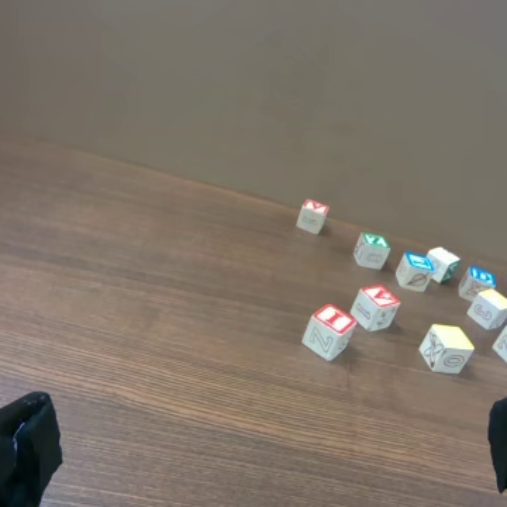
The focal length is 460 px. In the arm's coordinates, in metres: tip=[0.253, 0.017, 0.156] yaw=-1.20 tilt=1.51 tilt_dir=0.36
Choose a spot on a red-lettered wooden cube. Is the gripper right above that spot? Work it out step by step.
Red-lettered wooden cube: at (330, 328)
Going straight down, the gripper lands: below the picture
Gap right in the picture ≈ 0.077 m
Gap up in the picture ≈ 0.225 m
Picture right, in the arm's axes = (cos(yaw), sin(yaw)) = (cos(-1.20), sin(-1.20)) = (0.362, -0.932)
Picture up, in the arm's axes = (-sin(yaw), cos(yaw)) = (0.932, 0.362)
Move = gap right × picture right + gap up × picture up = 0.077 × (0.362, -0.932) + 0.225 × (0.932, 0.362) = (0.238, 0.010) m
Goal = tip + move = (0.253, 0.017) + (0.238, 0.010) = (0.491, 0.027) m
Distance to move = √(0.238² + 0.010²) = 0.238 m
Lined up (within 0.02 m)? 0.238 ≥ 0.02, so no
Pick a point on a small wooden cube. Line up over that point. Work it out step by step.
Small wooden cube: at (489, 309)
Going straight down, the gripper lands: below the picture
Gap right in the picture ≈ 0.265 m
Gap up in the picture ≈ 0.327 m
Picture right, in the arm's axes = (cos(yaw), sin(yaw)) = (cos(-1.20), sin(-1.20)) = (0.362, -0.932)
Picture up, in the arm's axes = (-sin(yaw), cos(yaw)) = (0.932, 0.362)
Move = gap right × picture right + gap up × picture up = 0.265 × (0.362, -0.932) + 0.327 × (0.932, 0.362) = (0.401, -0.129) m
Goal = tip + move = (0.253, 0.017) + (0.401, -0.129) = (0.654, -0.112) m
Distance to move = √(0.401² + (-0.129)²) = 0.421 m
Lined up already (within 0.02 m)? 0.421 ≥ 0.02, so no
